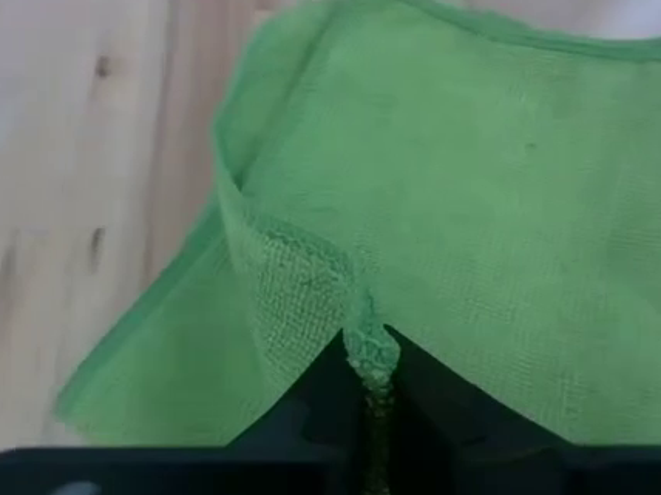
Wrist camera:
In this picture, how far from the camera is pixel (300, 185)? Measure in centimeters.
15.7 centimeters.

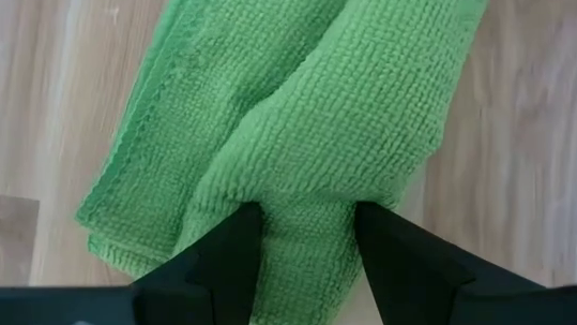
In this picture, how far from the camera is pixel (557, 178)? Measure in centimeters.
10.3 centimeters.

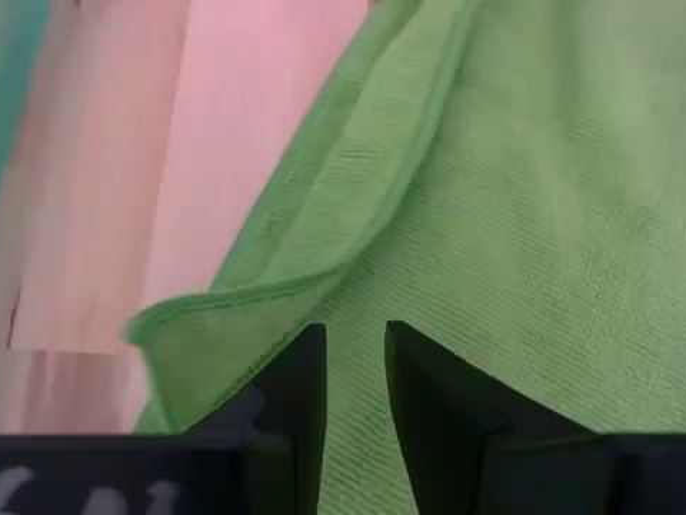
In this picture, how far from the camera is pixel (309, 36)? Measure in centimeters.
17.6 centimeters.

